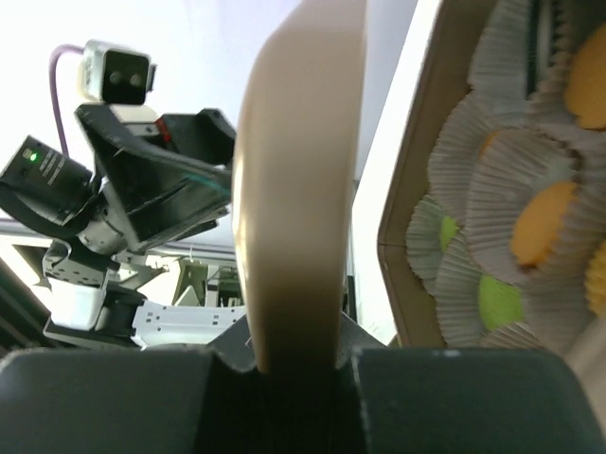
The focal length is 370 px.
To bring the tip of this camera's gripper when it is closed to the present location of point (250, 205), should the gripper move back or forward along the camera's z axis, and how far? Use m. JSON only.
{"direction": "back", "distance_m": 0.088}

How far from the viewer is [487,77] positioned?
196 mm

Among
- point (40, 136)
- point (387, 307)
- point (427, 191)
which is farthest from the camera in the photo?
point (40, 136)

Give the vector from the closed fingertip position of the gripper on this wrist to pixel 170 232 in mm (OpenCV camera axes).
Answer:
(-82, -18, 89)

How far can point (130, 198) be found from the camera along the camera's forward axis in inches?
9.44

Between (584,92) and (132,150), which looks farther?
(132,150)

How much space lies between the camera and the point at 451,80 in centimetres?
22.0

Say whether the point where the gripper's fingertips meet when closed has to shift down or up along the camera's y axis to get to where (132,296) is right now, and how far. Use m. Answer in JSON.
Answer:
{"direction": "down", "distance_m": 0.086}

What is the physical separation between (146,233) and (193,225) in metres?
0.033

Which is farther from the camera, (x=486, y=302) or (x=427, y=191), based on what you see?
(x=427, y=191)

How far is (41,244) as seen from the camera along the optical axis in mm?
935

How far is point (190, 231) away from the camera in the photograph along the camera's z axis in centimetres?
27.5

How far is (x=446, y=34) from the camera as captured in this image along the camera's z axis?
0.208m

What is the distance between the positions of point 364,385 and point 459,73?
22.9 centimetres

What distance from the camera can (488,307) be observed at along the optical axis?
205mm

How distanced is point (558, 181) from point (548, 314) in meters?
0.057

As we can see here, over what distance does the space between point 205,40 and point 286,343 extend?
583 mm

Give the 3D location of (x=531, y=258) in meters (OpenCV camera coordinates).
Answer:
(0.100, 0.013, 0.159)

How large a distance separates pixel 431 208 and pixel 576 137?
0.126 metres

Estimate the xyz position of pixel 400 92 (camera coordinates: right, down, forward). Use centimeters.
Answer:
(12.4, -17.0, 46.1)

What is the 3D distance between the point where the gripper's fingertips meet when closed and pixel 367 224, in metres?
0.434

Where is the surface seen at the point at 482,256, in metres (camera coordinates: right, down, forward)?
(0.090, 0.014, 0.184)

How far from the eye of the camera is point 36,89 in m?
0.619

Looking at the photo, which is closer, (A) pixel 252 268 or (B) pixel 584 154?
(A) pixel 252 268

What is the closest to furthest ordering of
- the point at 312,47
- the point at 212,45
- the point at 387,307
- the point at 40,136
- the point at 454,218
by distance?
the point at 312,47 → the point at 454,218 → the point at 387,307 → the point at 212,45 → the point at 40,136

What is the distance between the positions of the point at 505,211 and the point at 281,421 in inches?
6.22

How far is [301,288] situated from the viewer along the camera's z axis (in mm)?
64
